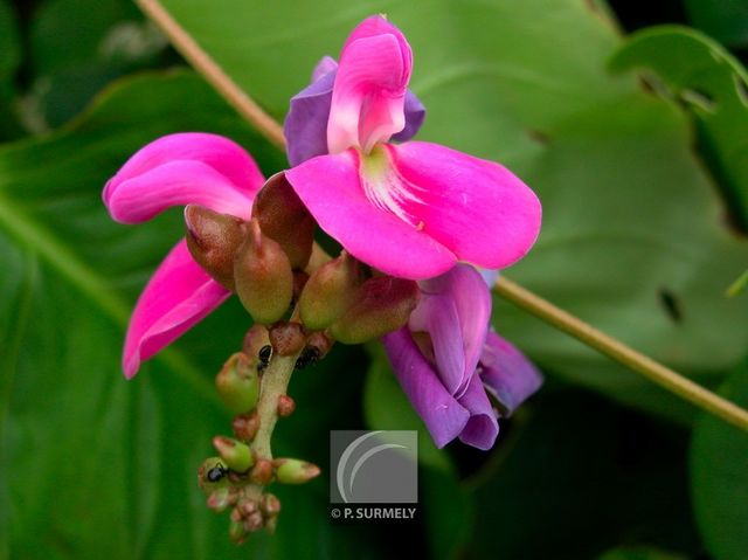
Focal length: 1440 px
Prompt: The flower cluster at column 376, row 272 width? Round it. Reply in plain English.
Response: That'd be about 5 cm.

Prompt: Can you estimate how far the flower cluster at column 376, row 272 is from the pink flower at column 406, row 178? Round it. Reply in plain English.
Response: My estimate is 1 cm.

